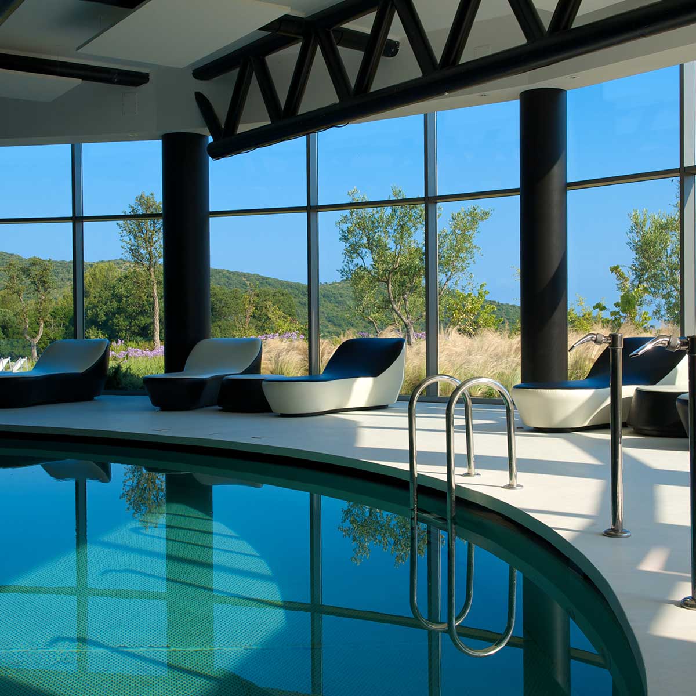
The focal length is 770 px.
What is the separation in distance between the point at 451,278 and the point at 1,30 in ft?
19.5

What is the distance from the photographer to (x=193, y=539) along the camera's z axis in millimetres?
4152

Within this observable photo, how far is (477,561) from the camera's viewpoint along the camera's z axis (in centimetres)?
366

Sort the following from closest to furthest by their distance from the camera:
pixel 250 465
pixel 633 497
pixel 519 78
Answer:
pixel 633 497 → pixel 250 465 → pixel 519 78

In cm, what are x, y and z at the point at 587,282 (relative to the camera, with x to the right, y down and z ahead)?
(294, -81, 945)

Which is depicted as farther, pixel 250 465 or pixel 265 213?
pixel 265 213

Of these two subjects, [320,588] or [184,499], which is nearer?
[320,588]

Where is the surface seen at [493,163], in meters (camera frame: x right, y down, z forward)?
(1.89, -2.39, 10.01)

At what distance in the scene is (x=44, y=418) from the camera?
8227 mm

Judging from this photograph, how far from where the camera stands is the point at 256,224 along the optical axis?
37.2 ft

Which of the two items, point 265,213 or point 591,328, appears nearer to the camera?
point 591,328

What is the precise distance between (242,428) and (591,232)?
502 cm

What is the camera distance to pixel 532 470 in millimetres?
4906

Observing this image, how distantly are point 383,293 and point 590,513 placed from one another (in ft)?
23.4

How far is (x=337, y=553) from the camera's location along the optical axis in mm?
3928

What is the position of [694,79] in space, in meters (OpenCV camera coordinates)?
(3.86, -3.00, 8.59)

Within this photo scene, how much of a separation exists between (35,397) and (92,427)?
269 centimetres

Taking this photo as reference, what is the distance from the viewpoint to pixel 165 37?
7.09 meters

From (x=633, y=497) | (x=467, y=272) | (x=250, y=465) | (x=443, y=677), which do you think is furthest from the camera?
(x=467, y=272)

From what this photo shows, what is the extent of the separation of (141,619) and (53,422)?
17.5 feet

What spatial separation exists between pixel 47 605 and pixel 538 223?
689 centimetres

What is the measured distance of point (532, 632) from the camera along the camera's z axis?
2.79 m

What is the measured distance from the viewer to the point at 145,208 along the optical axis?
1164 centimetres
